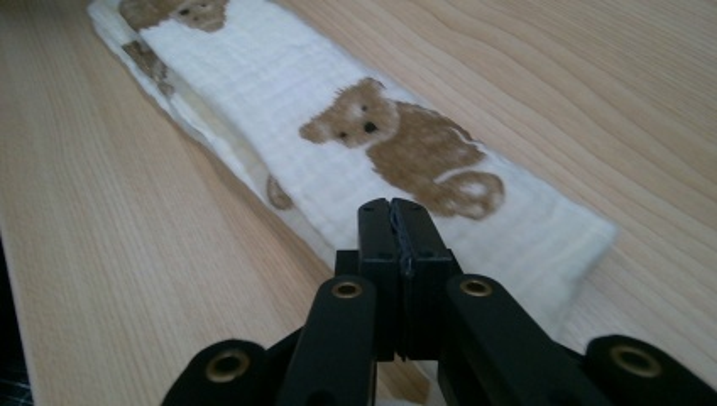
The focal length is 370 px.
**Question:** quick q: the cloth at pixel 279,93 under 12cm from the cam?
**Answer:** no

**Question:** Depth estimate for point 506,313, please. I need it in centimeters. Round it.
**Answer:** Close to 6cm.

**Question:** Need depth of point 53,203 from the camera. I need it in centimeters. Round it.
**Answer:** Estimated at 16cm.

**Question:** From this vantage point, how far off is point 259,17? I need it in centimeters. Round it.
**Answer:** 19cm, roughly.

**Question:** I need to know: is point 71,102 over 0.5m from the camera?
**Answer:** no

